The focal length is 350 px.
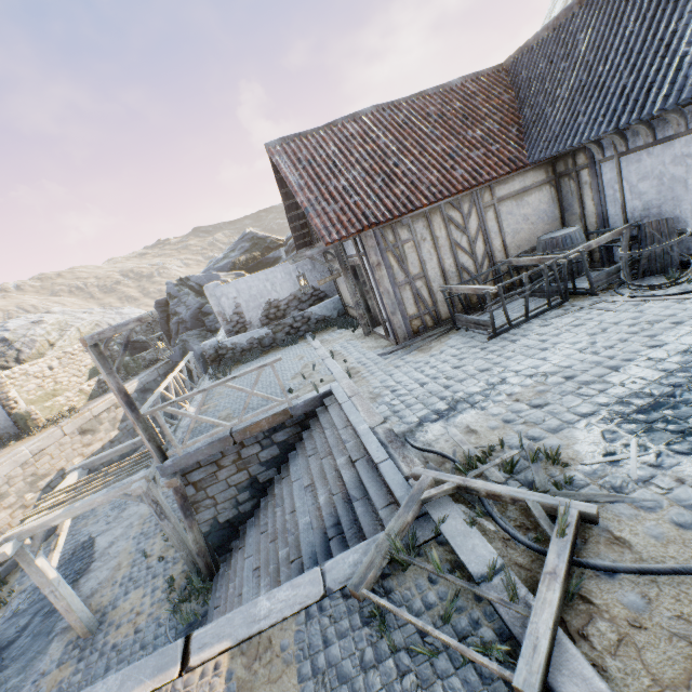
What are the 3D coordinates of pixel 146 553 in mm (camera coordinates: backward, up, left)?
(-10008, -5989, 5770)

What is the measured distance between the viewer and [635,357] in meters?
4.82

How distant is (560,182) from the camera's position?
877 cm

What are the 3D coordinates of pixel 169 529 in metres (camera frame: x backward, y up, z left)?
(-8.02, -4.25, 4.10)

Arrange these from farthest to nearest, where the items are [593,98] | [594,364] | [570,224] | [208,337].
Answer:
[208,337] → [570,224] → [593,98] → [594,364]

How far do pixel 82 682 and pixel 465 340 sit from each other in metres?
10.6

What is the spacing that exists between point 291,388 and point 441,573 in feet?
19.8

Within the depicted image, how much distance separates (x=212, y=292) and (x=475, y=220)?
10.1m

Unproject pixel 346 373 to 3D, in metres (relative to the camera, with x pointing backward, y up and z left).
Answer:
(-8.34, -0.66, -0.01)

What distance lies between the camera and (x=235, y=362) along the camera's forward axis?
45.8ft

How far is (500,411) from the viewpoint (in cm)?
480

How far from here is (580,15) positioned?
26.2ft

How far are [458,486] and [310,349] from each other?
8444mm

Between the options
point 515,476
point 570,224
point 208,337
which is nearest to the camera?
point 515,476

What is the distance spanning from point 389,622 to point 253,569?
15.2ft

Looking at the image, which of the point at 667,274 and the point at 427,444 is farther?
the point at 667,274

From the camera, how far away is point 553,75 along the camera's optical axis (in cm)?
844

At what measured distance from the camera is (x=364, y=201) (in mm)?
8117

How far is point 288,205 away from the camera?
11.4 metres

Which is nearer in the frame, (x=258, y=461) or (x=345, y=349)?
(x=258, y=461)

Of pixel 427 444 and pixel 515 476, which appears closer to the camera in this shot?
pixel 515 476

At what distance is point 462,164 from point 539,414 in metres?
6.66

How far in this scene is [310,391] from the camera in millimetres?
8086
